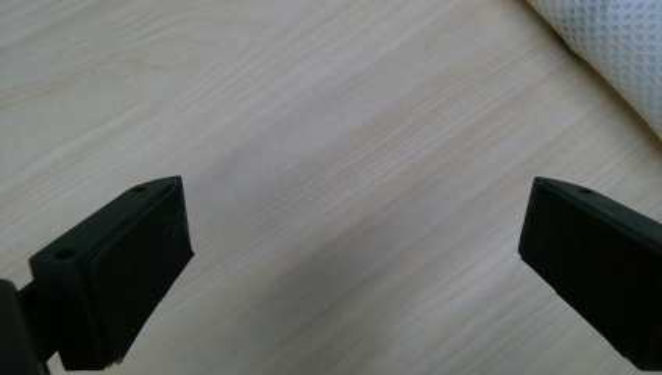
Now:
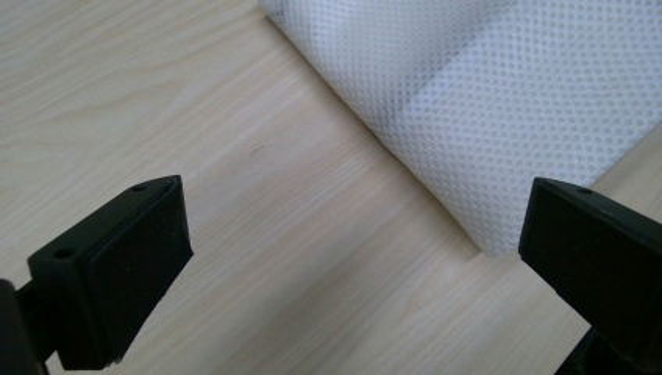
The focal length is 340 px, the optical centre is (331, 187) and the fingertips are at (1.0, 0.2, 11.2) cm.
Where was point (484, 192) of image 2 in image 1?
out of view
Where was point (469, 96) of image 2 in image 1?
out of view
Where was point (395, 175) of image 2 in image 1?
[580, 80]
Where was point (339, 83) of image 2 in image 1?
out of view
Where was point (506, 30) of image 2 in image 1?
out of view
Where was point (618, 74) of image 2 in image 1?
out of view
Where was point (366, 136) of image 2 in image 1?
[549, 37]
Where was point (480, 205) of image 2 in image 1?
out of view
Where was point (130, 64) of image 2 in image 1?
out of view
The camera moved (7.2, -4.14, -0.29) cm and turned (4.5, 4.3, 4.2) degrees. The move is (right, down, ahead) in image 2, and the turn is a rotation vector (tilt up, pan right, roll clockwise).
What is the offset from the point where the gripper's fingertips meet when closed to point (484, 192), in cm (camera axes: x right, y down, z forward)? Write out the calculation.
In image 1: out of view, so can't triangulate
Estimated depth ≈ 16.6 cm
Right of the camera = (x - centre x) * depth / focal length = (484 - 331) * 16.6 / 340 = 7.5 cm
Down from the camera = (y - centre y) * depth / focal length = (192 - 187) * 16.6 / 340 = 0.2 cm
From the fingertips = (right, down, depth) - fingertips = (7.5, 0.2, 16.6) - (1.0, 0.2, 11.2) = (6.5, 0.0, 5.4) cm
Between the fingers? no
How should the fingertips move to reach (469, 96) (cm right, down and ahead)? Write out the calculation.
In image 1: out of view, so can't triangulate
Estimated depth ≈ 17.2 cm
Right of the camera = (x - centre x) * depth / focal length = (469 - 331) * 17.2 / 340 = 7.0 cm
Down from the camera = (y - centre y) * depth / focal length = (96 - 187) * 17.2 / 340 = -4.6 cm
From the fingertips = (right, down, depth) - fingertips = (7.0, -4.6, 17.2) - (1.0, 0.2, 11.2) = (6.0, -4.8, 6.0) cm
Between the fingers? no
